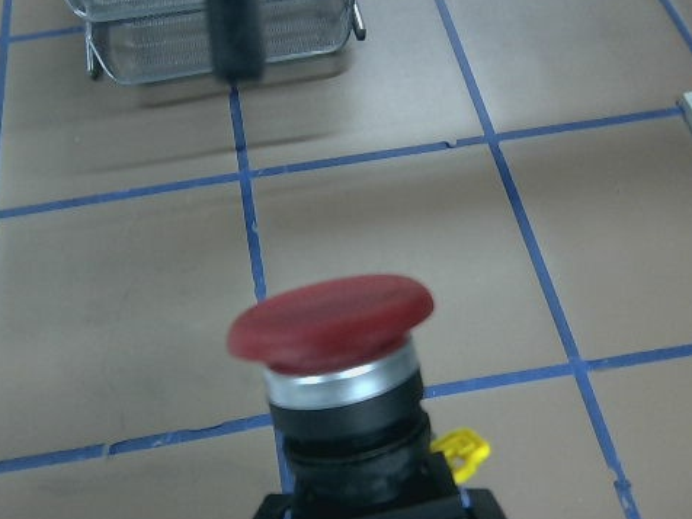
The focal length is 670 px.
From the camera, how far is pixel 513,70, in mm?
705 mm.
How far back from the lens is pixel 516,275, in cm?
58.1 cm.
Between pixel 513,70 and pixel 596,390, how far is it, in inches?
13.6 in.
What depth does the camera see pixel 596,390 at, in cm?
52.7 cm.
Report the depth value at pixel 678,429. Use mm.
512 mm.
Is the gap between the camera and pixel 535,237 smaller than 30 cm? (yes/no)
No.
